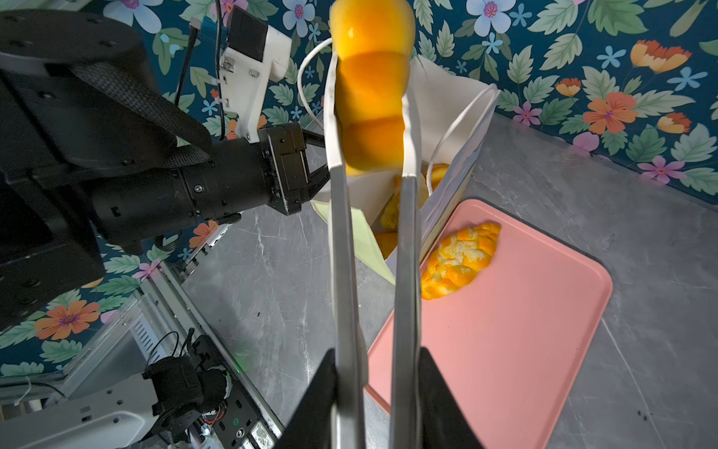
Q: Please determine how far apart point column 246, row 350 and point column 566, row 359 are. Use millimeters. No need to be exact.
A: 555 millimetres
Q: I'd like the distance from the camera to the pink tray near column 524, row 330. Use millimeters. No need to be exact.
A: 410 millimetres
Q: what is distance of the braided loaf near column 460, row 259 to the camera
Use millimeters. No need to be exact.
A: 437 millimetres
